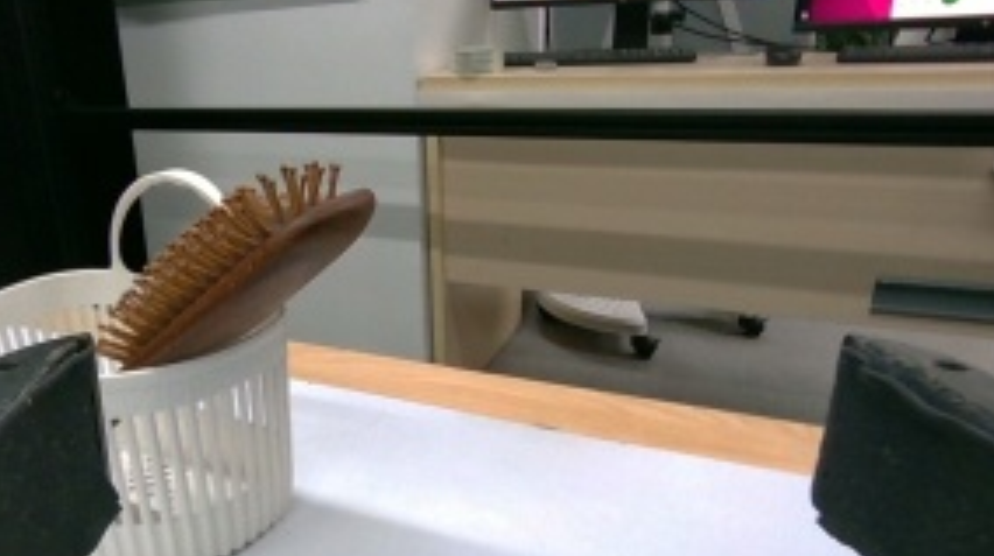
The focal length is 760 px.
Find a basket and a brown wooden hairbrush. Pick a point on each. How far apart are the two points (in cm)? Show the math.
Basket: at (194, 410), depth ≈ 29.7 cm
Brown wooden hairbrush: at (236, 267), depth ≈ 26.3 cm
Offset across the image ≈ 5.9 cm
Depth offset = 29.7 − 26.3 = 3.4 cm
Total distance = √(offset across the image² + depth offset²) = √(5.9² + 3.4²) = 6.8 cm
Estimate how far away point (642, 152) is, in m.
1.330
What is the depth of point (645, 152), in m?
1.326
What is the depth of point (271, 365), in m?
0.324
